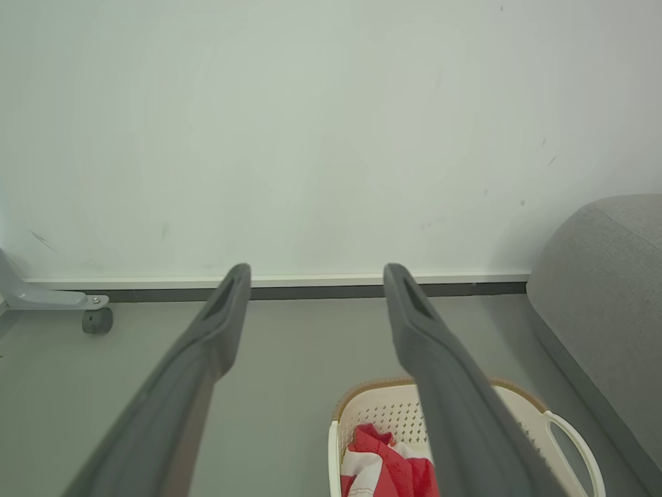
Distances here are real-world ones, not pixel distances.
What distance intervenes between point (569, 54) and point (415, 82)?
10.46 inches

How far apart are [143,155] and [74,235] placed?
24.6 cm

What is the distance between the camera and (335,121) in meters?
0.59

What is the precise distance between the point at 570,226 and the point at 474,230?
0.18 m

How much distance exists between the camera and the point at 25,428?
0.49 m

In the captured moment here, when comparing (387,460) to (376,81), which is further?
(376,81)

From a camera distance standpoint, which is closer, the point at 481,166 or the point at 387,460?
the point at 387,460

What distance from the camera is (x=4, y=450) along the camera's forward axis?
45.8cm

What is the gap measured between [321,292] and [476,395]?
0.72 metres

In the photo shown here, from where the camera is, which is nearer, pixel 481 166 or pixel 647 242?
pixel 647 242

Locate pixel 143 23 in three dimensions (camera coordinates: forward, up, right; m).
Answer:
(0.490, 0.343, -0.283)

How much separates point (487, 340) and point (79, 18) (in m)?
0.93

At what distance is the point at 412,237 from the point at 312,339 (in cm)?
30.7

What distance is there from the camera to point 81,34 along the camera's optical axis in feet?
1.60

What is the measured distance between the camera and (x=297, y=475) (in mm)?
472

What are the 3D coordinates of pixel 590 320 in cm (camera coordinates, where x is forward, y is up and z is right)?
(52.1, -11.4, 41.1)

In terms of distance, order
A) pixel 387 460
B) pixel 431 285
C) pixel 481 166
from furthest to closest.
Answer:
pixel 431 285 → pixel 481 166 → pixel 387 460

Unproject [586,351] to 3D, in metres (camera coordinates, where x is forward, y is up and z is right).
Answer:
(0.524, -0.164, 0.409)

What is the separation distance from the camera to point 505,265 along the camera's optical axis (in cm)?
78.8

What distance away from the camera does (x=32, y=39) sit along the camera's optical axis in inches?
18.92

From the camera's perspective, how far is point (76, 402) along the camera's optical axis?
537mm

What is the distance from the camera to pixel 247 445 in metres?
0.50

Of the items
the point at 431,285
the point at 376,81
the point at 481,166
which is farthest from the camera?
the point at 431,285
